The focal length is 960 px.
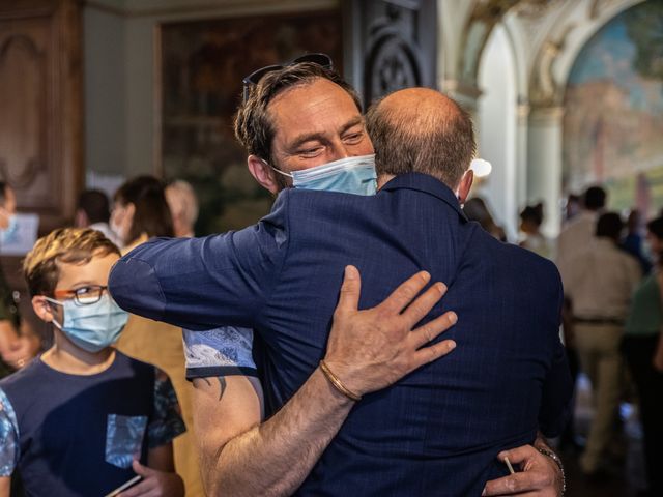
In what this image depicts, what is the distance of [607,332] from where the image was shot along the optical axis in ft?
24.7

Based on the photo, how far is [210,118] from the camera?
25.5 feet

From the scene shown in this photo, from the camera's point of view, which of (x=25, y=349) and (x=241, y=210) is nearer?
(x=25, y=349)

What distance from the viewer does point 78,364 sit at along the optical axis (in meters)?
2.68

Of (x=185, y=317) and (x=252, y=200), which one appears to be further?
(x=252, y=200)

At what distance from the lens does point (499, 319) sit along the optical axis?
179 centimetres

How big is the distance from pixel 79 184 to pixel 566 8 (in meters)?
11.2

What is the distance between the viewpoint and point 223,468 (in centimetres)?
181

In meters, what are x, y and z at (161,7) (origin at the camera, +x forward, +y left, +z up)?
(7.57, 1.34, 1.90)

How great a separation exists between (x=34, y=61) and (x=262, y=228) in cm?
580

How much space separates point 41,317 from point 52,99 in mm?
4578

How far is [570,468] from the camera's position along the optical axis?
25.2 ft

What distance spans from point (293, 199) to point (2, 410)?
1177 millimetres

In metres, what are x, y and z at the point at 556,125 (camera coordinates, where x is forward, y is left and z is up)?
(17.00, -3.99, 2.17)

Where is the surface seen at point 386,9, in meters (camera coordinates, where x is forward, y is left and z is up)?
(6.63, -0.38, 1.65)

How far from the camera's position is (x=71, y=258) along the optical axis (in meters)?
2.71

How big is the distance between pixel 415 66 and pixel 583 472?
11.2 feet

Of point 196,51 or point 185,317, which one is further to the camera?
point 196,51

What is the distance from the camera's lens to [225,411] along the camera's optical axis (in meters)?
1.86

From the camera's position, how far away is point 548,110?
55.4ft

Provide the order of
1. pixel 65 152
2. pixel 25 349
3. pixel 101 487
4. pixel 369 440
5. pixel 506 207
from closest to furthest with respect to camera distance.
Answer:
1. pixel 369 440
2. pixel 101 487
3. pixel 25 349
4. pixel 65 152
5. pixel 506 207

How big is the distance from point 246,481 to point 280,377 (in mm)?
202

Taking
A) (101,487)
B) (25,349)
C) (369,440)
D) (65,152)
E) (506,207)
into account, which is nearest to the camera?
(369,440)
